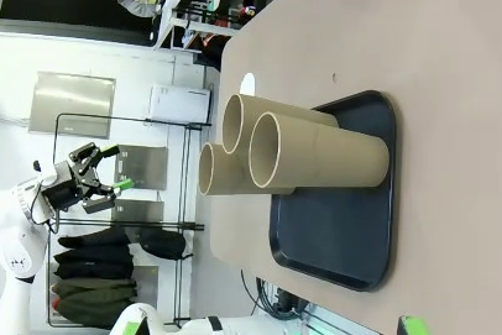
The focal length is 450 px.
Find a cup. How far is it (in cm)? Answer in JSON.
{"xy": [294, 153], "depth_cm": 47.7}
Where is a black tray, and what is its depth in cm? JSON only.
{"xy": [330, 234], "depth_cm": 65.9}
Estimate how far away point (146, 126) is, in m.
4.285
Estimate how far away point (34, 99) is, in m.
3.785
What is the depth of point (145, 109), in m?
4.260
